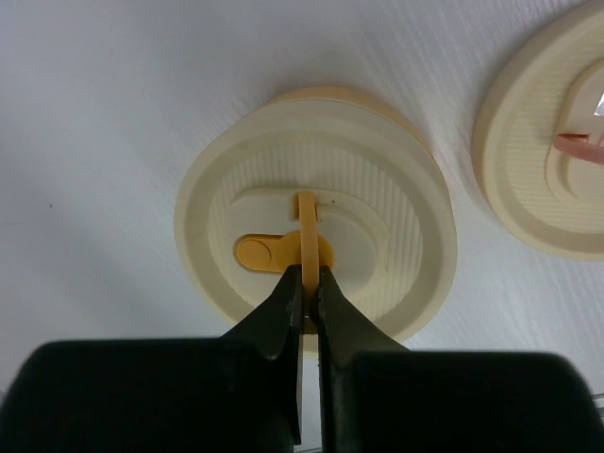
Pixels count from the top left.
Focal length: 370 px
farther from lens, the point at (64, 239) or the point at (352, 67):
the point at (64, 239)
